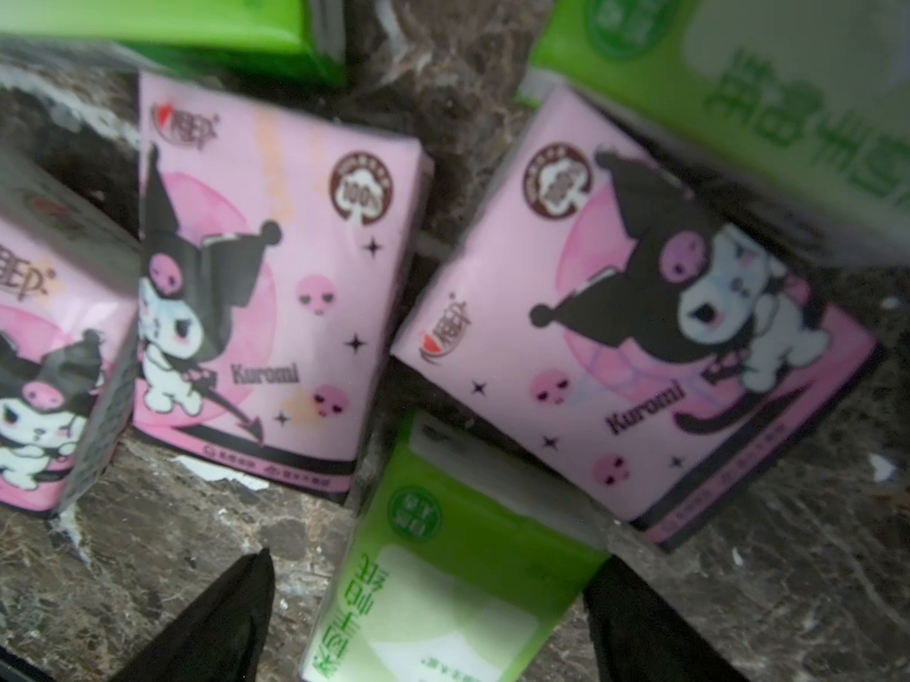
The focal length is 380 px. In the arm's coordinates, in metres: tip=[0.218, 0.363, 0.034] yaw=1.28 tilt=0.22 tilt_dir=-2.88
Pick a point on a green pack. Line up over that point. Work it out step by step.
Green pack: at (444, 589)
Spot straight below the gripper: (426, 566)
Offset right in the image ≈ 0.005 m
Offset up in the image ≈ 0.001 m
Image right, in the arm's axes = (cos(yaw), sin(yaw)) = (cos(1.28), sin(1.28)) = (0.287, 0.958)
Image up, in the arm's axes = (-sin(yaw), cos(yaw)) = (-0.958, 0.287)
Move = offset right · image right + offset up · image up = 0.005 · (0.287, 0.958) + 0.001 · (-0.958, 0.287) = (0.000, 0.005) m
Target = tip + move = (0.218, 0.363) + (0.000, 0.005) = (0.218, 0.368) m
Length of the move = √(0.000² + 0.005²) = 0.005 m
Lined up before the move (within 0.02 m)? 0.005 < 0.02, so yes
